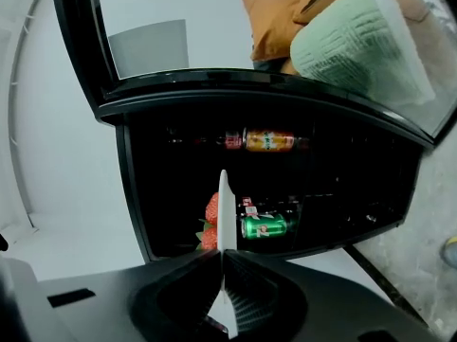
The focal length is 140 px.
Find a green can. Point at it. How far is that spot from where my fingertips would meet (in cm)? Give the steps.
Where the fingertips would meet: pixel (215, 249), depth ~ 10.7 cm
Green can: pixel (263, 225), depth ~ 34.6 cm
Ahead = object depth - fingertip depth = 34.6 - 10.7 = 23.9 cm
Right of the fingertips ~ 10.5 cm
Down from the fingertips ~ 5.8 cm
Total distance = sqrt(ahead**2 + right**2 + down**2) = sqrt(23.9**2 + 10.5**2 + 5.8**2) = 26.7 cm
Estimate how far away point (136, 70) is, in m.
0.14
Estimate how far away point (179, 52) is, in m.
0.14
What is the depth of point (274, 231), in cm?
34.4
